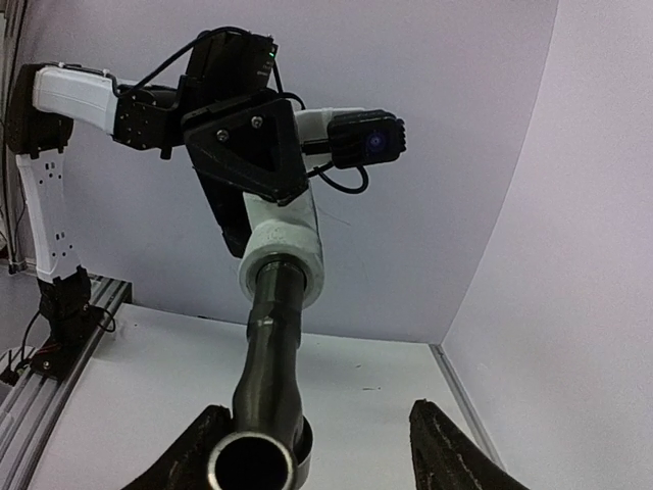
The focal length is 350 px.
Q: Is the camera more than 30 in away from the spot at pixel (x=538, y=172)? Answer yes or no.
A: No.
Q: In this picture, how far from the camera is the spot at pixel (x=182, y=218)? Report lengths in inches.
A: About 25.1 in.
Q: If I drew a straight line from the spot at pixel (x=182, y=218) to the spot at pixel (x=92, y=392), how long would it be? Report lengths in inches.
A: About 14.1 in.
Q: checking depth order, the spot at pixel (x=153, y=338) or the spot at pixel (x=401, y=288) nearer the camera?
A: The spot at pixel (x=153, y=338).
